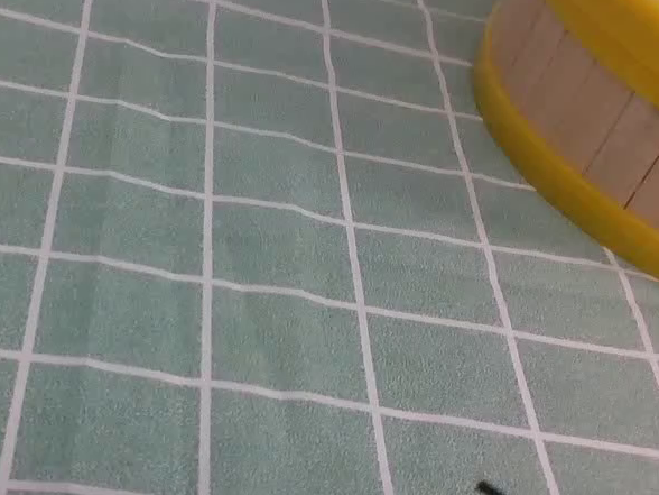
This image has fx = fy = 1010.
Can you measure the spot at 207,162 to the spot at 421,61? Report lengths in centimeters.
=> Just about 13.1cm.
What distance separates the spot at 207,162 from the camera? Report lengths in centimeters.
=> It's 34.0cm away.
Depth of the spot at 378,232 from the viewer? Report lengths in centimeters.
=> Looks like 33.9cm.
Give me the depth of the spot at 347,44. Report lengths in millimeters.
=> Maybe 425mm.
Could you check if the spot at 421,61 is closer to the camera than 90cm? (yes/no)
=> Yes.
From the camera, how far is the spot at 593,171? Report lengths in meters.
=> Roughly 0.369m from the viewpoint.
